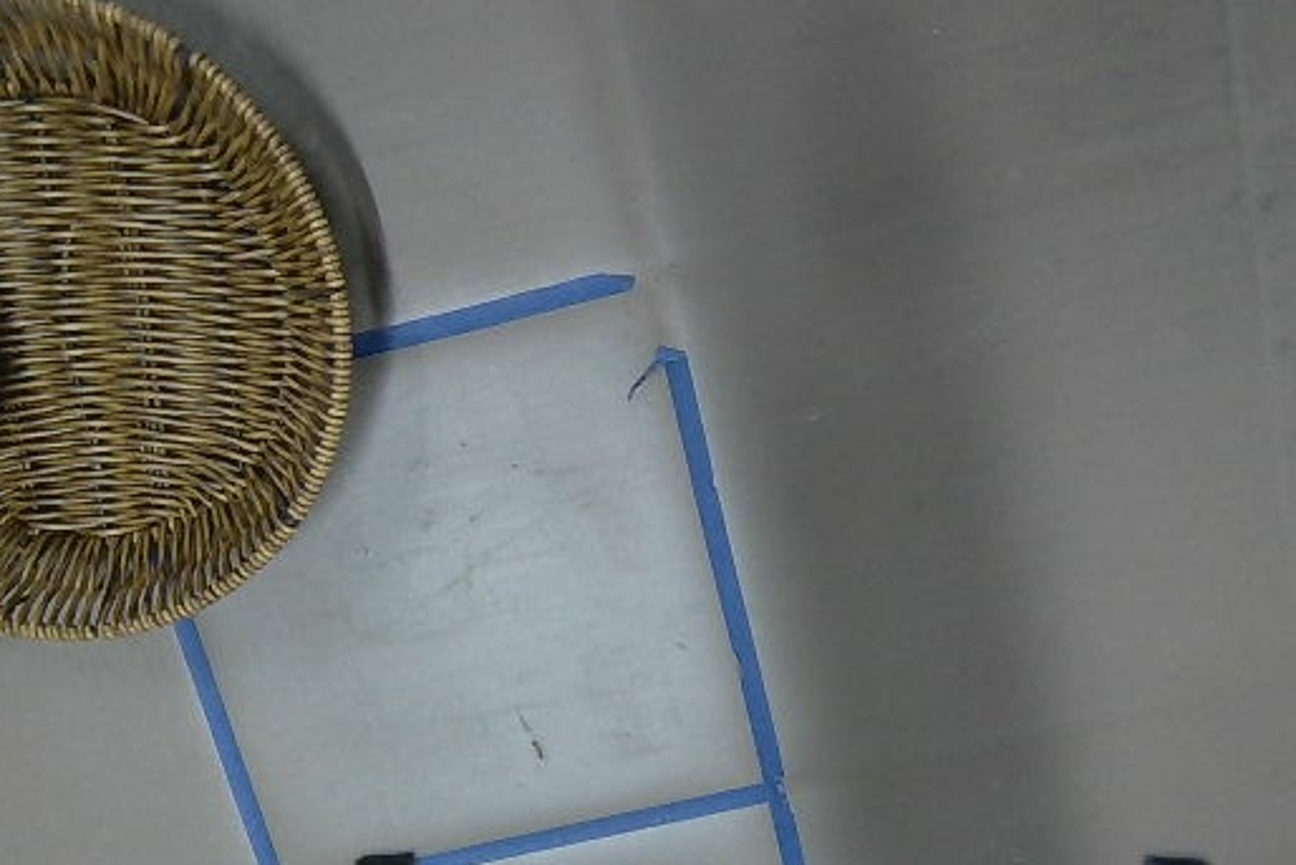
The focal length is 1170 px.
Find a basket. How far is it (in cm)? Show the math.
Pixel: (124, 329)
Endpoints: (98, 1), (98, 636)
Size in the image = 636 - 1 = 635 px
Physical size ≈ 24.4 cm
Depth = focal length * physical size / size in the image = 1170 * 24.4 / 635 = 45.0 cm
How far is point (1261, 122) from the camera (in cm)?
45.9
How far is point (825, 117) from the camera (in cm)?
45.9
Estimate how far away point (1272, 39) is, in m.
0.452
